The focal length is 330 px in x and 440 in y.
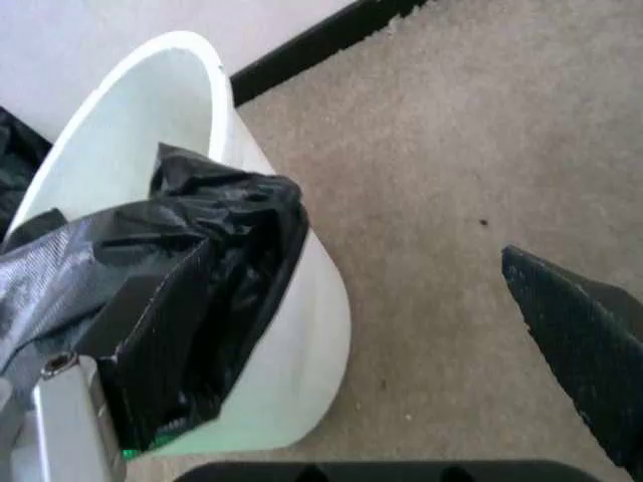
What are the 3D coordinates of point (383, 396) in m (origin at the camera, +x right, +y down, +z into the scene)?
(0.076, 0.130, 0.367)

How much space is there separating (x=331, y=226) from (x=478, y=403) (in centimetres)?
25.0

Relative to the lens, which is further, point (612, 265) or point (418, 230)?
point (418, 230)

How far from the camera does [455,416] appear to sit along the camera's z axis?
328 millimetres

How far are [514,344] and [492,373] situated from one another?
3.0 cm

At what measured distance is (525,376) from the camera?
31.1 centimetres

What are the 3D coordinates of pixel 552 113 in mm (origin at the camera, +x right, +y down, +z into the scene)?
(278, -114, 379)

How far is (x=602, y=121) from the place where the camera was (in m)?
0.352

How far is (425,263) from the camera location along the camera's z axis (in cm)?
39.3

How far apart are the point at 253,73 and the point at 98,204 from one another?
1.296 ft

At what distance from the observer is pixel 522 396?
30.6 cm

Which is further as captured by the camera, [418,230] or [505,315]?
[418,230]

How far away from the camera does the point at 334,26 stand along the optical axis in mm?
561

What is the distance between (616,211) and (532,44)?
0.198 meters

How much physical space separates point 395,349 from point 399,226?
0.121 metres

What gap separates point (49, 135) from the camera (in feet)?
2.495

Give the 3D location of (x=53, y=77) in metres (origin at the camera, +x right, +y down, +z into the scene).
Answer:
(-0.524, -0.247, 0.648)

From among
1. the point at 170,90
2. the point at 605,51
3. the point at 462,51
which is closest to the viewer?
the point at 170,90

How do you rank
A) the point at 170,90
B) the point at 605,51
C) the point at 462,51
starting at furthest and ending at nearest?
1. the point at 462,51
2. the point at 605,51
3. the point at 170,90

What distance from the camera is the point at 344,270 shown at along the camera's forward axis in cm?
44.3

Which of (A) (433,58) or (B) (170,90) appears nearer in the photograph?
(B) (170,90)

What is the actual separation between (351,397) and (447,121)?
30.1 centimetres

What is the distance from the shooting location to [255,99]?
663 mm
